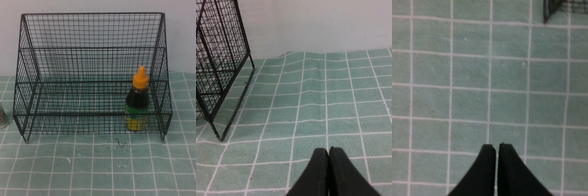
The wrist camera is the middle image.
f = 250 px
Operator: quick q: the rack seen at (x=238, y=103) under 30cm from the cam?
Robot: no
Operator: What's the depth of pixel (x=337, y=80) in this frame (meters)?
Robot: The depth is 0.475m.
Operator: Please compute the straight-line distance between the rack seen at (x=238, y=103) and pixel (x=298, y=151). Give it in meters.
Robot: Around 0.165m, point to point.
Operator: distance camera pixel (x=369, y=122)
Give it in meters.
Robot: Roughly 0.374m from the viewpoint.
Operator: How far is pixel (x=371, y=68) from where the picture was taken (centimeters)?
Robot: Depth: 49.1cm.
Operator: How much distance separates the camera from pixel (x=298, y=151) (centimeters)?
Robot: Close to 34.7cm.
